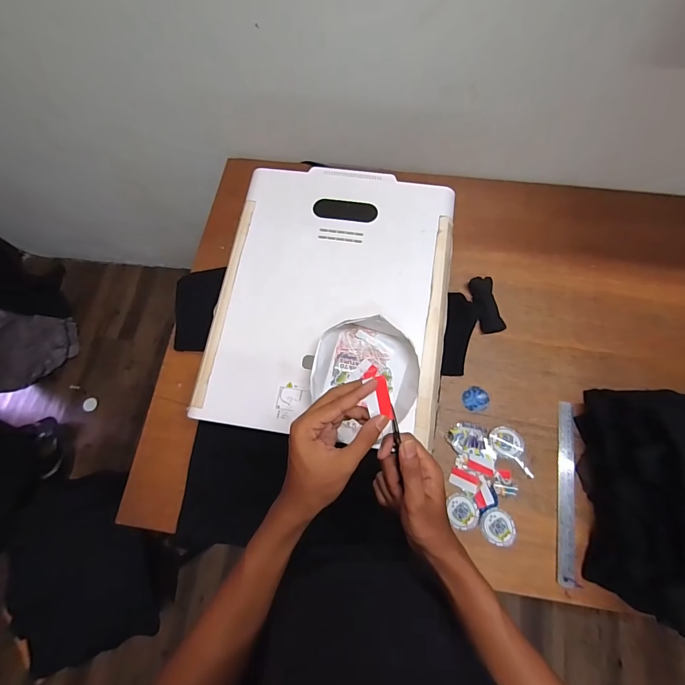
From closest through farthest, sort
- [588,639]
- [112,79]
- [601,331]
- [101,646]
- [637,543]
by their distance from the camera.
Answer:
[637,543] < [601,331] < [101,646] < [588,639] < [112,79]

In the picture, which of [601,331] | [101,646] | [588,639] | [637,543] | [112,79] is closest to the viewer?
[637,543]

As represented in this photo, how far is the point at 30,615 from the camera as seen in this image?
2.780 feet

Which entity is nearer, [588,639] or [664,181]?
[664,181]

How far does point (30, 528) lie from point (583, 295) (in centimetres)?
142.0

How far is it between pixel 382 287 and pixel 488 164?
690 mm

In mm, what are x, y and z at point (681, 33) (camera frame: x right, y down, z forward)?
(679, -619, 718)

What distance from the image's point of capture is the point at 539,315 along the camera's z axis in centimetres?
78.0

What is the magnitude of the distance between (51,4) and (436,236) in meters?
1.808

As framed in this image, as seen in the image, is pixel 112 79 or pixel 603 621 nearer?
pixel 603 621

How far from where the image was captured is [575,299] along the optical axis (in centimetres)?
78.6

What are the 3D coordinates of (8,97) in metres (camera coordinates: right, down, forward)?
(-1.306, -0.961, 1.404)

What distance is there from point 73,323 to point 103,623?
4.517ft

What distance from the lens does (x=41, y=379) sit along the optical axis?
165.5 cm

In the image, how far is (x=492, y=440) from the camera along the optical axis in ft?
2.339

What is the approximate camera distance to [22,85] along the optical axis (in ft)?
4.605

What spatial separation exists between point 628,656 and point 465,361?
4.529 ft

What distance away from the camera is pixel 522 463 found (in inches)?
27.65

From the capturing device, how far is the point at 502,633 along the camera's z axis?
357 mm

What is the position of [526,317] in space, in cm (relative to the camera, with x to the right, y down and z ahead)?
(40.0, -5.4, 77.9)

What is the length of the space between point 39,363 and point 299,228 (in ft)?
5.271

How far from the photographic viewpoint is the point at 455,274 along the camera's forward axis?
83.6cm

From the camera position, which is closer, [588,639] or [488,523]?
[488,523]
